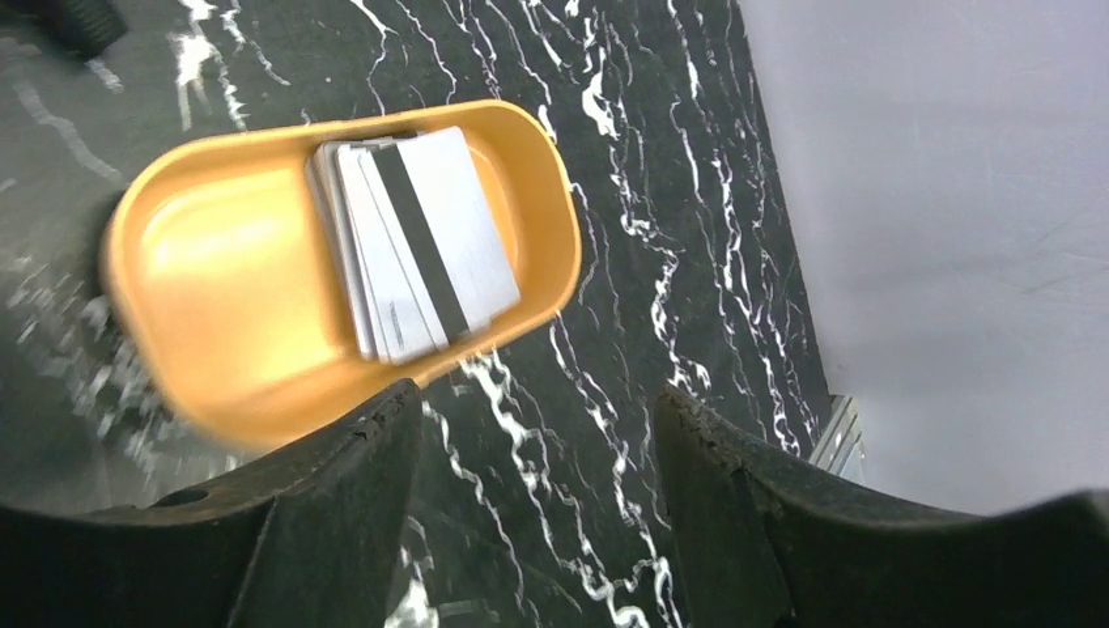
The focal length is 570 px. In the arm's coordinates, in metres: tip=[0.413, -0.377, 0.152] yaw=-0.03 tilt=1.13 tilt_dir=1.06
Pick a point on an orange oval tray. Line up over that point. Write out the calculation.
Orange oval tray: pixel (221, 280)
Going straight down, the gripper lands at: (339, 372)
Offset right in the image ≈ -0.043 m
Offset up in the image ≈ 0.035 m
Image right, in the arm's axes = (cos(yaw), sin(yaw)) = (cos(-0.03), sin(-0.03)) = (1.000, -0.030)
Image up, in the arm's axes = (-sin(yaw), cos(yaw)) = (0.030, 1.000)
Move = offset right * image right + offset up * image up = -0.043 * (1.000, -0.030) + 0.035 * (0.030, 1.000) = (-0.042, 0.036) m
New position = tip + move = (0.413, -0.377) + (-0.042, 0.036) = (0.371, -0.341) m
Length of the move = sqrt((-0.042)^2 + 0.036^2) = 0.055 m
Already lined up (within 0.02 m)? 0.055 >= 0.02, so no
